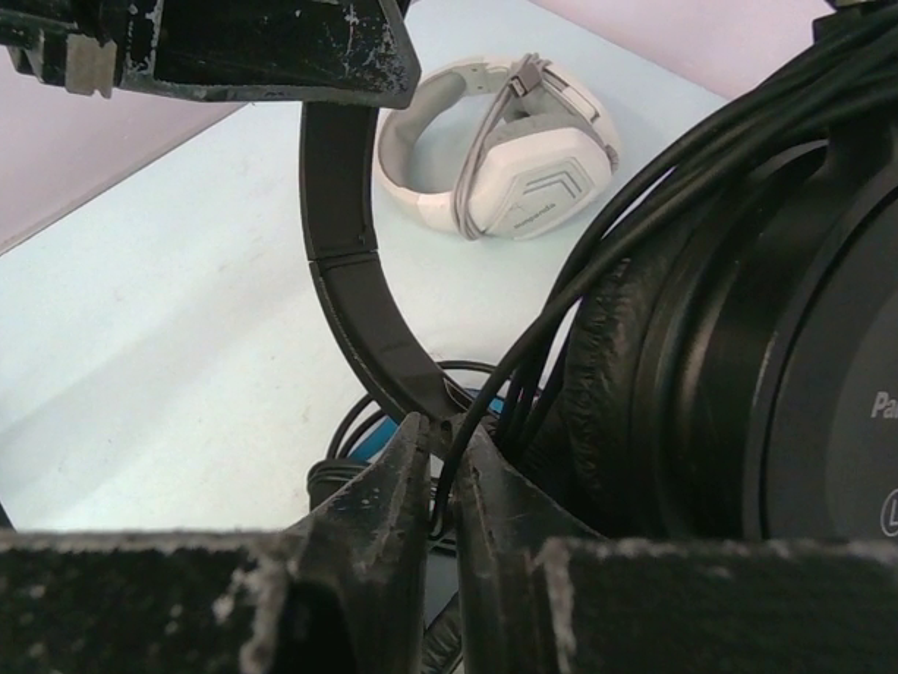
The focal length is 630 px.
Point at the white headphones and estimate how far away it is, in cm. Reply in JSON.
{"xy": [542, 160], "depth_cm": 46.0}
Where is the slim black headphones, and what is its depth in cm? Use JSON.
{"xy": [796, 389], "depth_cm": 11.2}
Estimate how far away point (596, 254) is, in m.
0.126
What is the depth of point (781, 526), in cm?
11.9
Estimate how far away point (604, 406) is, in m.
0.122
